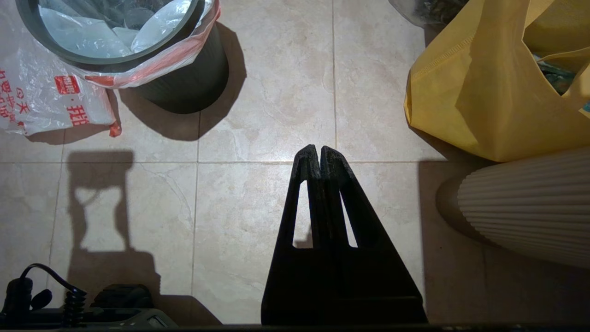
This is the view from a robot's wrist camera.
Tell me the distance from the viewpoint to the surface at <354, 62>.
Looks like 67.4 centimeters.
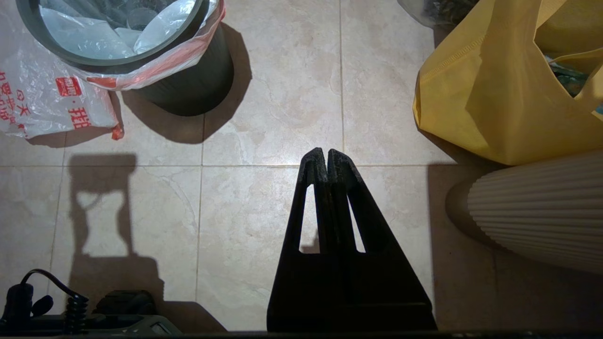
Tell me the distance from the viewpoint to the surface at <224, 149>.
Looks like 65.8 centimeters.
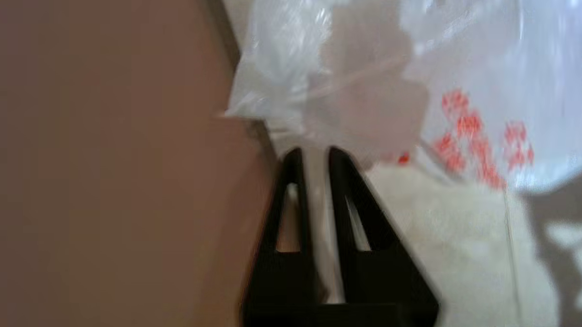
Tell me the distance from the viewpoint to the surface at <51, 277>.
Looks like 24.1 centimeters.
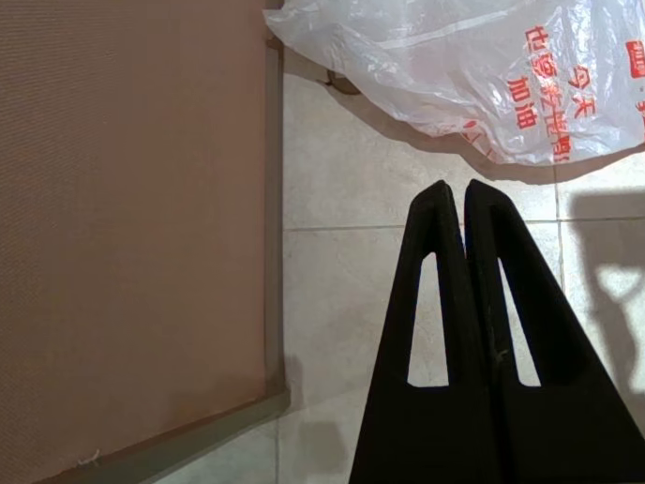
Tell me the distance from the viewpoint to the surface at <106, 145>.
Looks like 37.5 centimeters.
